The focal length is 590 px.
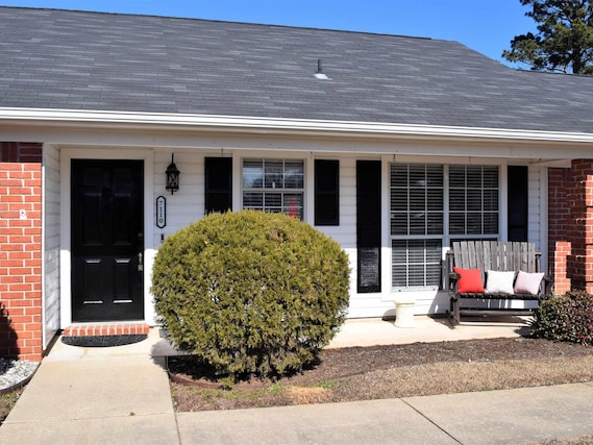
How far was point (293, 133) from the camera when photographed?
6.45 meters

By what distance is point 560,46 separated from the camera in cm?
2773

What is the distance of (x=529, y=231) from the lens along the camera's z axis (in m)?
8.69

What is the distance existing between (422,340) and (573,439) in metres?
2.97

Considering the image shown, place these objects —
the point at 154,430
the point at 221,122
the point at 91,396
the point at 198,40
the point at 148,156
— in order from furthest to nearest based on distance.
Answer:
the point at 198,40
the point at 148,156
the point at 221,122
the point at 91,396
the point at 154,430

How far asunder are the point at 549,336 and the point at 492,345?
724mm

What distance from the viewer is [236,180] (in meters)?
7.64

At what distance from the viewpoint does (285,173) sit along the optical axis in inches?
309

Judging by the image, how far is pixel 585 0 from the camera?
28.8 m

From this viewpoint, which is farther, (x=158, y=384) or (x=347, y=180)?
(x=347, y=180)

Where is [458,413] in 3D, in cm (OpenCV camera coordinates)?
(126, 149, 457)

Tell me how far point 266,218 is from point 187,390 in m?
1.64

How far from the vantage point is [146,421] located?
14.3 ft

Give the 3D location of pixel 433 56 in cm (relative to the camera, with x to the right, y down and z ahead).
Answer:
(247, -299, 1057)

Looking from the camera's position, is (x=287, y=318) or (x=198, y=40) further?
(x=198, y=40)

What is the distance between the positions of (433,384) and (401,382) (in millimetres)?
277

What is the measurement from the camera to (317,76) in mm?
8386

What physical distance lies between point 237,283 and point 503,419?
2328mm

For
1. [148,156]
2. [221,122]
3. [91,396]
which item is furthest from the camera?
[148,156]

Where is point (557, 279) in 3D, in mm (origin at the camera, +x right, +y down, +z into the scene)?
(3622, 797, 8101)

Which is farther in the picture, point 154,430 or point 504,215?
point 504,215

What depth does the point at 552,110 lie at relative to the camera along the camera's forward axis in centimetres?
821

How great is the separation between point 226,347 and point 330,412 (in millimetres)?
1029
